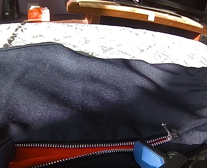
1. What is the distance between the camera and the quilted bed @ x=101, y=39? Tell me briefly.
Depth: 410 mm.
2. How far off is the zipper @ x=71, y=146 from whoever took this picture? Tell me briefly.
143 mm, roughly.
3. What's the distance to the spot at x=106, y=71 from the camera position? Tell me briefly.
Estimated at 247 mm.
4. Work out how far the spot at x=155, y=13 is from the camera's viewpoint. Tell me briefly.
Around 1008 mm.
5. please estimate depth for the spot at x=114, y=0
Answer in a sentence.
I'd say 1112 mm.
